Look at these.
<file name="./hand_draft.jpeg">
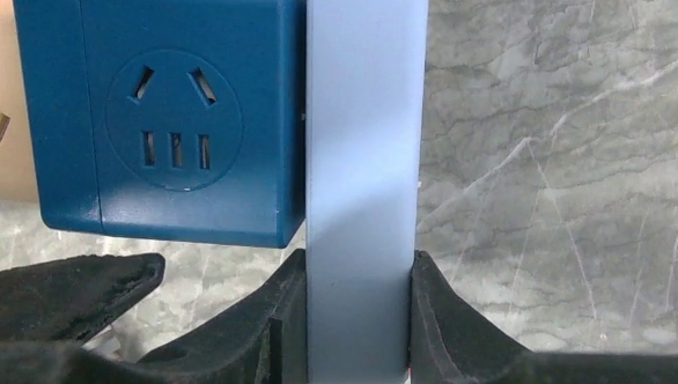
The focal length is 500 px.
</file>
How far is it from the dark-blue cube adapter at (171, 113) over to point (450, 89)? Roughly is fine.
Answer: I'd say 0.12 metres.
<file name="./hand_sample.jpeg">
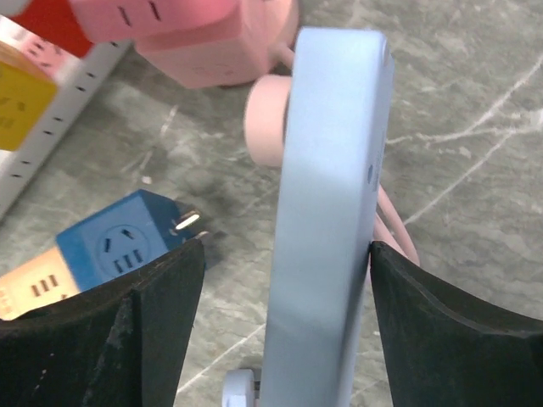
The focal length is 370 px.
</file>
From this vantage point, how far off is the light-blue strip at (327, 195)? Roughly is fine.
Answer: I'd say 0.11 metres.
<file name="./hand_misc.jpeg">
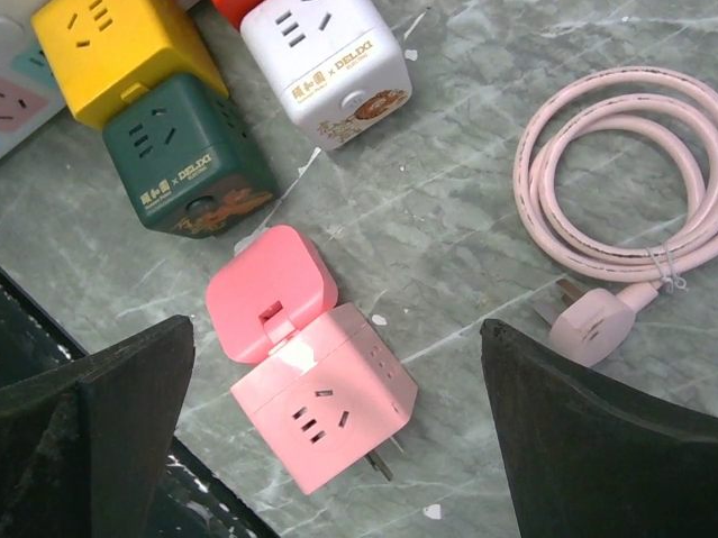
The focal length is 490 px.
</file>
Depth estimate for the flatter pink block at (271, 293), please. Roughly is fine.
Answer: Its depth is about 0.25 metres.
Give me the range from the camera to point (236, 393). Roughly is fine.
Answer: It's 0.22 metres away.
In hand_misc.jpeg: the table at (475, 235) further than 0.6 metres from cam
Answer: No
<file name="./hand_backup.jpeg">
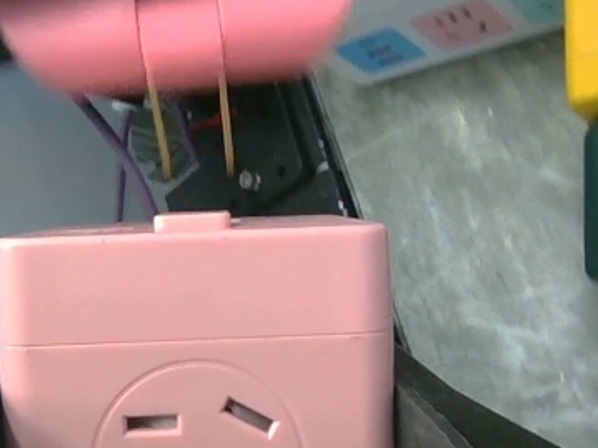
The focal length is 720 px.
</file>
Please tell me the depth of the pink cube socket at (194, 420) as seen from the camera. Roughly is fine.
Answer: The depth is 0.10 metres.
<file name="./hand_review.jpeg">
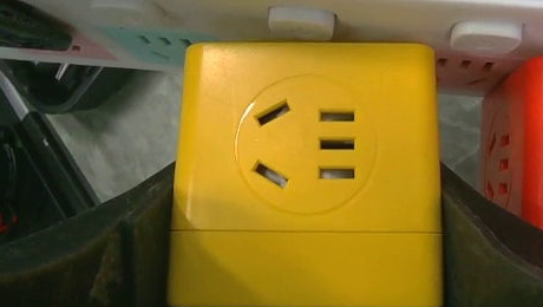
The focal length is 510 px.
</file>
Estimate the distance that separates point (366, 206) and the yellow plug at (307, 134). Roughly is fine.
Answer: I get 0.02 metres.
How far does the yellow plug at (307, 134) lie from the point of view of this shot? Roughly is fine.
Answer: It's 0.11 metres away.
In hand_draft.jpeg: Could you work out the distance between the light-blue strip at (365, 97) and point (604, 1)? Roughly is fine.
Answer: Straight line: 0.11 metres.
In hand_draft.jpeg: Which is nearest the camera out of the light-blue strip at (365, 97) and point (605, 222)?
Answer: It looks like the light-blue strip at (365, 97) is nearer.
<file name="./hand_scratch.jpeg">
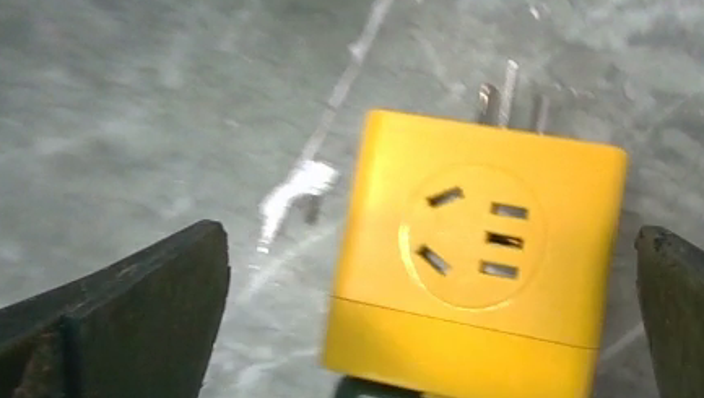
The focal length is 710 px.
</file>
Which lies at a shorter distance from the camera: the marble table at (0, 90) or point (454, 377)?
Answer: The nearer one is point (454, 377).
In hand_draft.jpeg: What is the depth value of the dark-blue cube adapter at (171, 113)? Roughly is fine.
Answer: The dark-blue cube adapter at (171, 113) sits about 0.11 metres away.
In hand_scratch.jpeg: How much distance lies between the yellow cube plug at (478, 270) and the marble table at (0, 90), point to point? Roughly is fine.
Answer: 0.19 metres or so.
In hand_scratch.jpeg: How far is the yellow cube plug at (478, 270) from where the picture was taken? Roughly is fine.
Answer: I'd estimate 0.15 metres.
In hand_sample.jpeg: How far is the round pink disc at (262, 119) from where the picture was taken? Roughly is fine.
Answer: Roughly 0.13 metres.
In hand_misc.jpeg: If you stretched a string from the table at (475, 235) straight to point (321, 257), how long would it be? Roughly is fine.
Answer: That's roughly 0.08 metres.
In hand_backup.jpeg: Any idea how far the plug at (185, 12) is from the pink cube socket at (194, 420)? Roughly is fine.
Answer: Close to 0.07 metres.
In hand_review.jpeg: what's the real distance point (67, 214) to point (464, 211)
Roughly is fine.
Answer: Best guess: 0.31 metres.
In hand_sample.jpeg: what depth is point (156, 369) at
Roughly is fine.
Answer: Depth: 0.11 metres.
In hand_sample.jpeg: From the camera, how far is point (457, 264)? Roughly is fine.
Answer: Estimated at 0.24 metres.
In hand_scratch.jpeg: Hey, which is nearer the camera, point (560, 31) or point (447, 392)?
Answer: Point (447, 392).
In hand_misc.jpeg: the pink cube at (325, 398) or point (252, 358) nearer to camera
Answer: It looks like the pink cube at (325, 398) is nearer.
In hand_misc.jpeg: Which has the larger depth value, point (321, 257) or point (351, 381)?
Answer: My answer is point (321, 257).
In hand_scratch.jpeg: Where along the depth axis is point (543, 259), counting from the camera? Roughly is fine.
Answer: I'd say 0.15 metres.
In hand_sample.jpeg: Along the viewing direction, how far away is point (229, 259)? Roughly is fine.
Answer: Roughly 0.27 metres from the viewpoint.
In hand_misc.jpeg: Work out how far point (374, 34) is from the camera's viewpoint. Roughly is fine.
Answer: Close to 0.20 metres.
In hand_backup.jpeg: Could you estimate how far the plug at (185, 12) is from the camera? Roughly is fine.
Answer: It's 0.13 metres away.
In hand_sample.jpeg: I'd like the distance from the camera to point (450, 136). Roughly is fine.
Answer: I'd say 0.24 metres.
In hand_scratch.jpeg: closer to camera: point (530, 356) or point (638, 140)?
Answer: Point (530, 356) is nearer.
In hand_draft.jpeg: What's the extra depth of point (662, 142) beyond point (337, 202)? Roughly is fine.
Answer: Looks like 0.04 metres.
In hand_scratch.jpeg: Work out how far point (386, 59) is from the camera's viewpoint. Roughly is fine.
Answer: Looks like 0.22 metres.
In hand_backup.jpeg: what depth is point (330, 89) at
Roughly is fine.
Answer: Maybe 0.41 metres.
